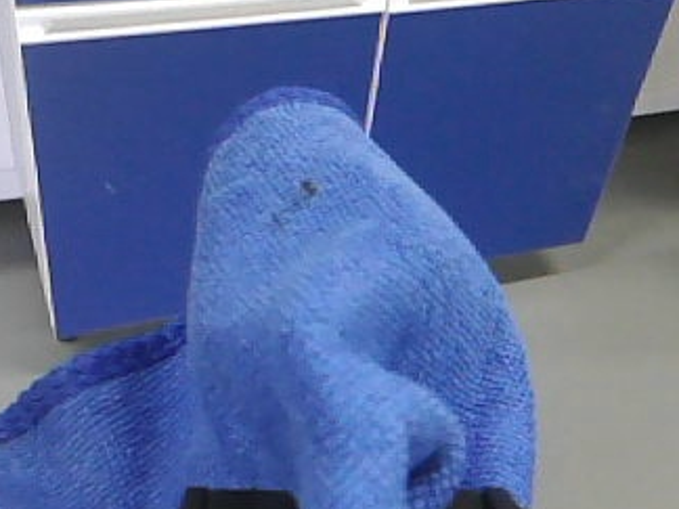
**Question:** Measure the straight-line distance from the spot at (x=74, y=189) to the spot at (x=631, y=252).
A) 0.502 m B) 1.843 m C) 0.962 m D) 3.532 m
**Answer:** C) 0.962 m

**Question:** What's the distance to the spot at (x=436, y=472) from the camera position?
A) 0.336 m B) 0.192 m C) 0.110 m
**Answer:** C) 0.110 m

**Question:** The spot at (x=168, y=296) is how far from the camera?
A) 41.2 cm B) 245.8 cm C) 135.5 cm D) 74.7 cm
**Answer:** C) 135.5 cm

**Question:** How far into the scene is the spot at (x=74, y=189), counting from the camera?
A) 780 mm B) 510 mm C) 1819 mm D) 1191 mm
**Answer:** D) 1191 mm

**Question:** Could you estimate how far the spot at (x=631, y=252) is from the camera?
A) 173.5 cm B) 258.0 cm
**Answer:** A) 173.5 cm

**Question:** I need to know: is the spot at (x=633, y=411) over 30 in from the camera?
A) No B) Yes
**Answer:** B) Yes

